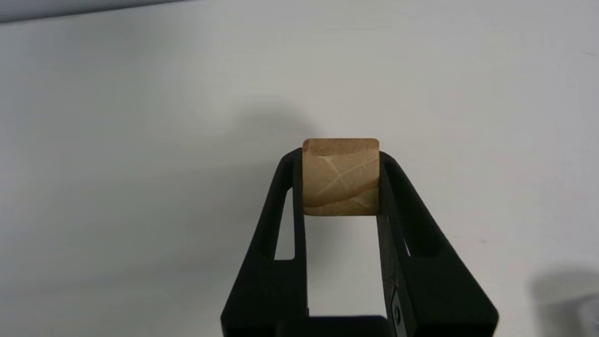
Question: What's the z-distance of the cube from the camera? I need it in cm. Answer in JSON.
Answer: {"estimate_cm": 11.4}

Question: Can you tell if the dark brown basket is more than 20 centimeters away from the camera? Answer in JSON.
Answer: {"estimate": null}

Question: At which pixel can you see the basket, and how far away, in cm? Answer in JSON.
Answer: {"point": null, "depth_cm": null}

